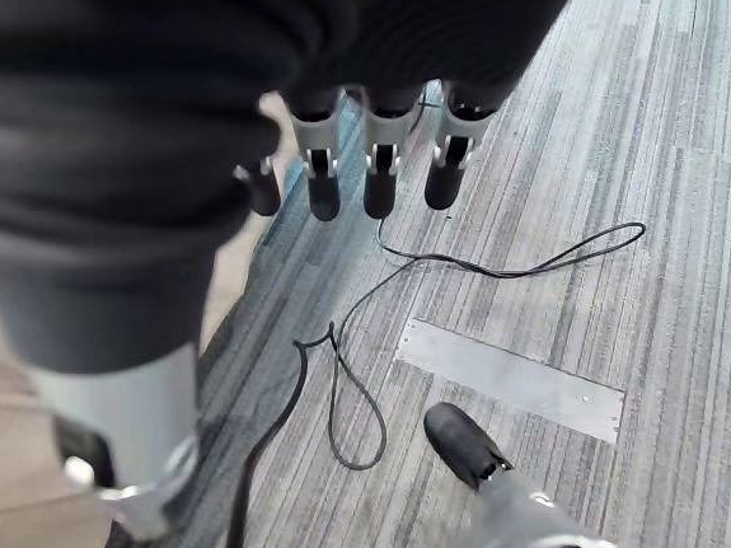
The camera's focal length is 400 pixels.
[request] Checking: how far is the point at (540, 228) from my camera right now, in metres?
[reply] 0.70 m
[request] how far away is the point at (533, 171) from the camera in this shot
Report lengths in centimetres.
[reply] 75 cm
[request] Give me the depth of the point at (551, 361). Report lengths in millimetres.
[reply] 610 mm
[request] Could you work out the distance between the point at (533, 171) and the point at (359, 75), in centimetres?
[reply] 76 cm
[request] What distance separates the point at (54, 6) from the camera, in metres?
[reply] 0.04 m
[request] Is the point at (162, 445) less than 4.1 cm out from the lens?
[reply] no
